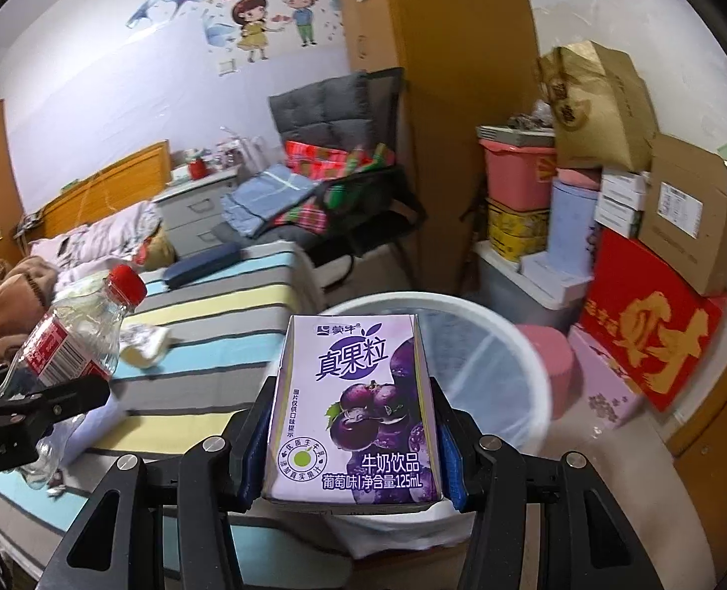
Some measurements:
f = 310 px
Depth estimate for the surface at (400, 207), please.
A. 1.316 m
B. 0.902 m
B. 0.902 m
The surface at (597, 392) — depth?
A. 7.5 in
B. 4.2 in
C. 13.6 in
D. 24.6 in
D. 24.6 in
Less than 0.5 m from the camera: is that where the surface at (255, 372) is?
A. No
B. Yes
B. Yes
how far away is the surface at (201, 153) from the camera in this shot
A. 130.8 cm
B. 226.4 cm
A. 130.8 cm
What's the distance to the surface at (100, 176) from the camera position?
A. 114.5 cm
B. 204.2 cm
A. 114.5 cm
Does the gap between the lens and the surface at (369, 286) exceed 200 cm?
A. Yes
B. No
B. No
